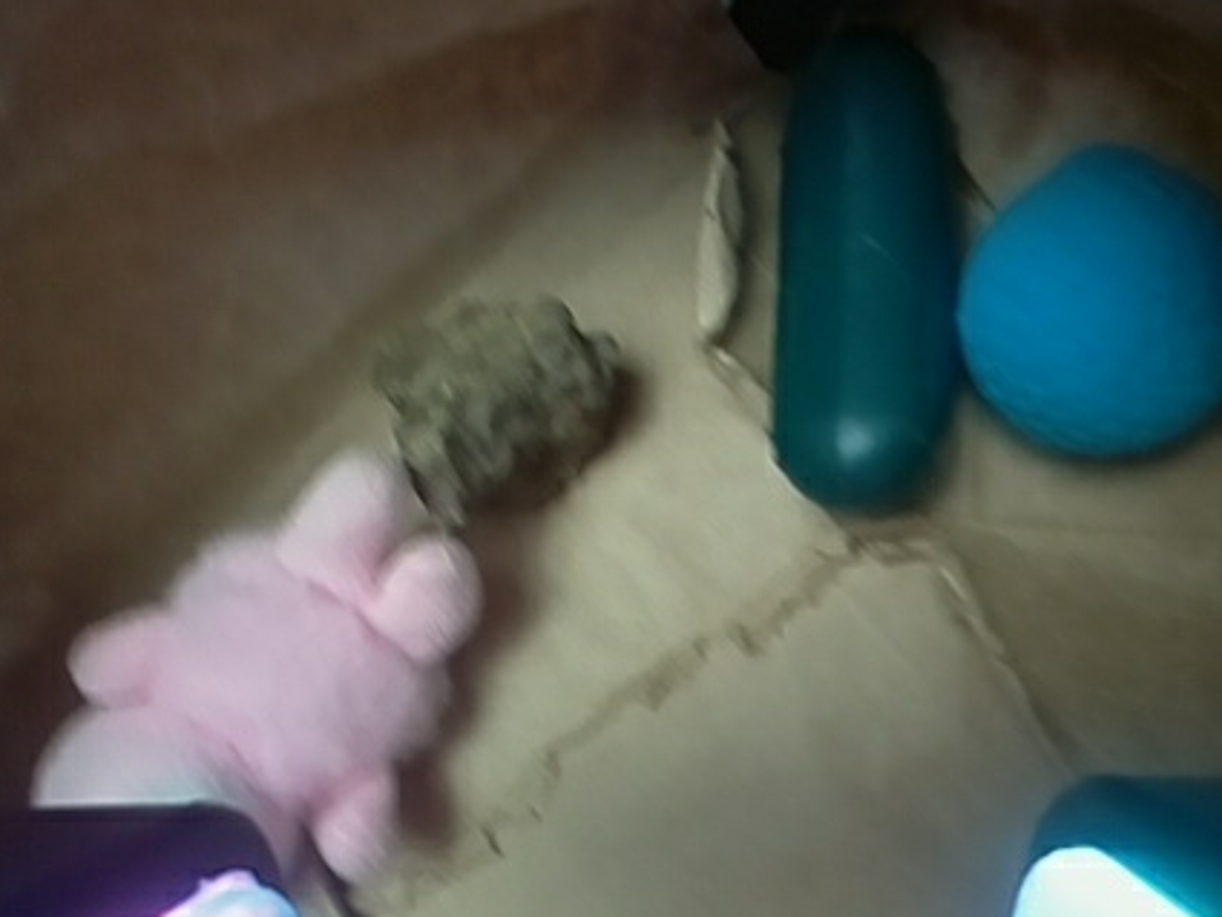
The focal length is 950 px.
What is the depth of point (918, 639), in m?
0.147
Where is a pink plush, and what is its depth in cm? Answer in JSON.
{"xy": [300, 653], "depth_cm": 13.4}
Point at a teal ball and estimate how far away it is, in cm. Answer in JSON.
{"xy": [1114, 306], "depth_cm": 11.8}
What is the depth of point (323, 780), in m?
0.137
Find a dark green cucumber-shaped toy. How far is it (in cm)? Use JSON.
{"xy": [869, 265], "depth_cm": 13.1}
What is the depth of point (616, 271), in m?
0.166
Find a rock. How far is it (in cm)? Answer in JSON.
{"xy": [504, 398], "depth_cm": 13.8}
